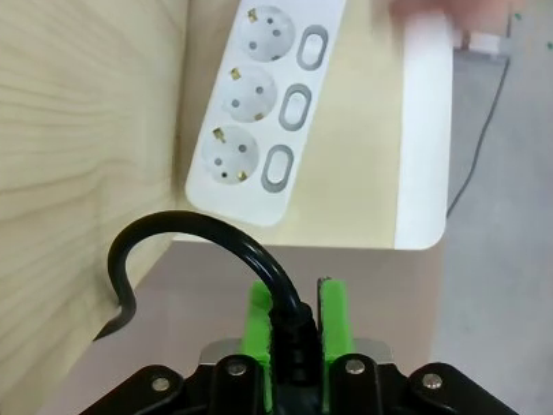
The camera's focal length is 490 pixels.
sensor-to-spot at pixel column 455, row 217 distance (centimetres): 136
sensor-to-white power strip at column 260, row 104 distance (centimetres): 32
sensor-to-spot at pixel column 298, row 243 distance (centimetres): 37
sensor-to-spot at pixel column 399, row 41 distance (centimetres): 36
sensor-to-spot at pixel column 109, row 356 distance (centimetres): 43
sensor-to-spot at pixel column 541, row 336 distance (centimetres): 141
